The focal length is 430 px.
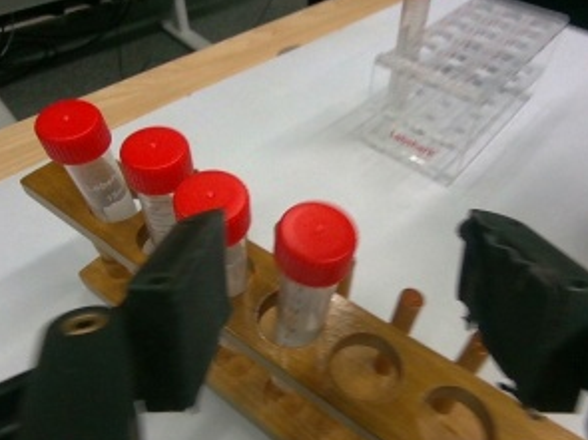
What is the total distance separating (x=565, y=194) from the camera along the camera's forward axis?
309 millimetres

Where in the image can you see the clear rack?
(441, 118)

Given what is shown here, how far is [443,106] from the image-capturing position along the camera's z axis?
0.292 meters

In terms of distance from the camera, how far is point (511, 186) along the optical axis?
12.38 inches

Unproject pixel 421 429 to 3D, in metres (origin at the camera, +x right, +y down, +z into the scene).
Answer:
(0.037, 0.060, 0.122)

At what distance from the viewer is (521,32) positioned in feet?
1.081

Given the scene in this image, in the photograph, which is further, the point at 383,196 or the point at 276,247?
the point at 383,196

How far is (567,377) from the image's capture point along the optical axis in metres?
0.069

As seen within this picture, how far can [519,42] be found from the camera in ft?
1.050

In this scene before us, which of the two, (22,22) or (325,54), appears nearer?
(325,54)

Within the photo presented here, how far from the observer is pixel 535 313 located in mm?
69

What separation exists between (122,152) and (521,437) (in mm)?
143

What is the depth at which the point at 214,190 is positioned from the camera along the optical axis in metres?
0.120

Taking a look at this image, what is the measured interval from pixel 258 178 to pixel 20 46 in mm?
1861

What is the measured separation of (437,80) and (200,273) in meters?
0.247

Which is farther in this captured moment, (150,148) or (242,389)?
(242,389)

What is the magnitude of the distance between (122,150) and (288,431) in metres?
0.135

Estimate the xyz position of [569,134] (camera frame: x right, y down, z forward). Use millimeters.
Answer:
(231, -72, 357)
